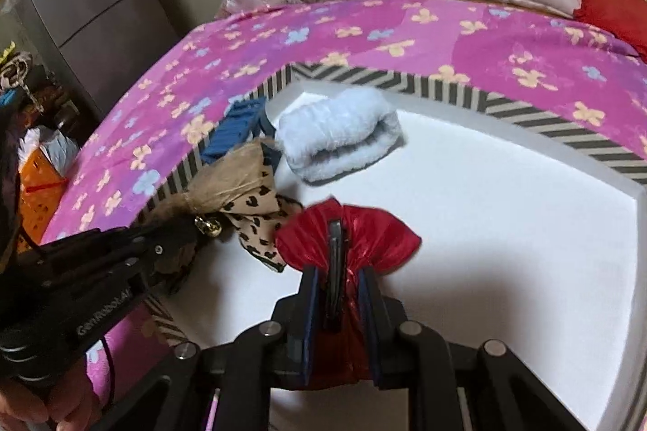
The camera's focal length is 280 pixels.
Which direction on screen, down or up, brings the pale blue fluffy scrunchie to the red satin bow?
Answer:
Down.
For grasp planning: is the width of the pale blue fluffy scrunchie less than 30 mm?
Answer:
Nope.
